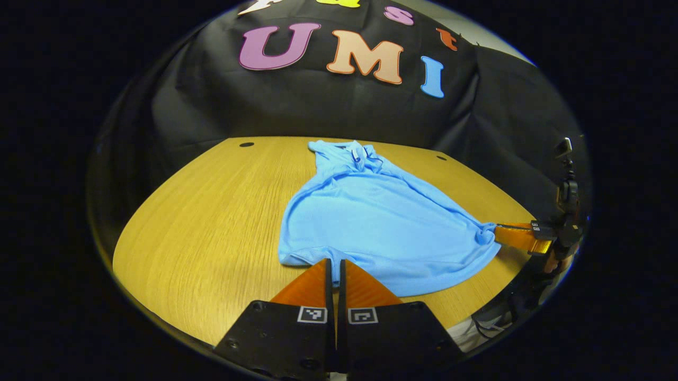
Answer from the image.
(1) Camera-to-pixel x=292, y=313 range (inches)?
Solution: 2.4 in.
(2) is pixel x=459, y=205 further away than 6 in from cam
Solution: Yes.
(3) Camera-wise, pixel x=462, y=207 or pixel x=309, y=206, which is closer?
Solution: Pixel x=309, y=206.
